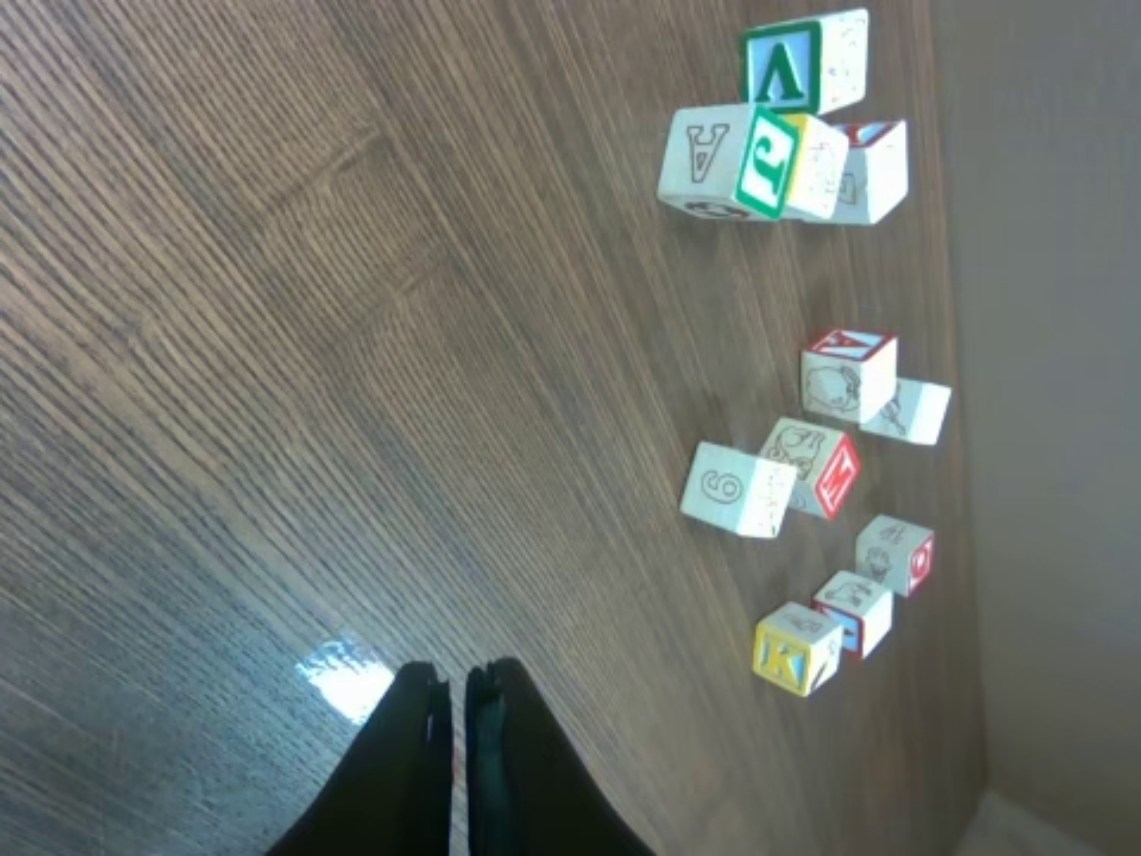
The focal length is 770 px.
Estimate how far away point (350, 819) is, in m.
0.059
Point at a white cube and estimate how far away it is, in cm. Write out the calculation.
Location: (738, 491)
Edges: (688, 478), (786, 506)
Size in the image = √((786 − 688)² + (506 − 478)²) = 102 px
Real size ≈ 3.8 cm
Depth = focal length × real size / size in the image = 770 × 3.8 / 102 = 28.7 cm
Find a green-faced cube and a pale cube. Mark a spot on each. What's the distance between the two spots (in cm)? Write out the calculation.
Green-faced cube: at (807, 55), depth ≈ 25.3 cm
Pale cube: at (795, 655), depth ≈ 37.0 cm
Offset in the image plane ≈ 23.6 cm
Depth offset = 37.0 − 25.3 = 11.7 cm
Distance = √(offset in the image plane² + depth offset²) = √(23.6² + 11.7²) = 26.3 cm
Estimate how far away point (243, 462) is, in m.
0.188
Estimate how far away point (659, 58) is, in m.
0.245
